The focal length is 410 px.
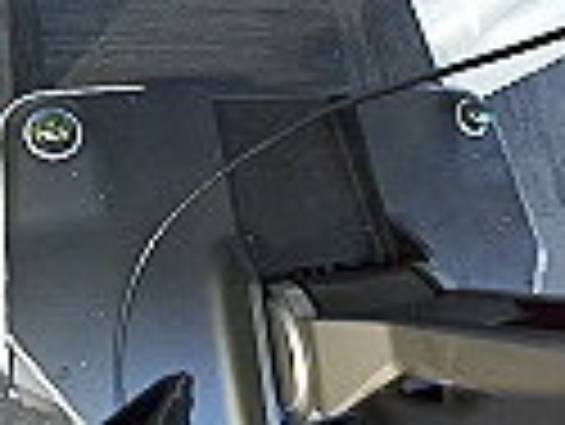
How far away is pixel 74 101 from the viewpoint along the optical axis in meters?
0.41

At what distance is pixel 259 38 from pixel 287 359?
67.2 cm

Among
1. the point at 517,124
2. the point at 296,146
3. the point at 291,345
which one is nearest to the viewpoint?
the point at 291,345

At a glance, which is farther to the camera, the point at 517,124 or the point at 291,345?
the point at 517,124

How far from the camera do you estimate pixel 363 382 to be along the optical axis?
0.916 ft

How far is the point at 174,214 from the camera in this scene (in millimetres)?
406

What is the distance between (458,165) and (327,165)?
18.2 cm

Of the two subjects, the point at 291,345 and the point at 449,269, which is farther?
the point at 449,269

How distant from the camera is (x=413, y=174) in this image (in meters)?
0.55

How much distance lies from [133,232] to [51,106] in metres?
0.16

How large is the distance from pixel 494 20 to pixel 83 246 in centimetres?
74.5

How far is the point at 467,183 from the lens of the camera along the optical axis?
57.5 cm

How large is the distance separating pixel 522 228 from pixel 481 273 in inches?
4.18

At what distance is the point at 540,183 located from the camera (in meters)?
1.05

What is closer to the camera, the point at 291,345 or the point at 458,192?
the point at 291,345

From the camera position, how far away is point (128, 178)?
40.6cm

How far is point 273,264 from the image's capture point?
45.9cm

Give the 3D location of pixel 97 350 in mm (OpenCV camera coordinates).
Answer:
(-167, 125, 347)

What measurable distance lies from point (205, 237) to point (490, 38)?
637mm

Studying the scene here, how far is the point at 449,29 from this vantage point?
806mm

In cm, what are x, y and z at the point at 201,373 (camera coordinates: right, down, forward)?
(-7.7, 15.1, 37.2)

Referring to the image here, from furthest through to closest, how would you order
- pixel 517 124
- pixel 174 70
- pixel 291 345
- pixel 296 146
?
pixel 517 124 → pixel 174 70 → pixel 296 146 → pixel 291 345

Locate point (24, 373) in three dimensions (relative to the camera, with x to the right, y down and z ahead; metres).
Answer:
(-0.224, 0.140, 0.327)
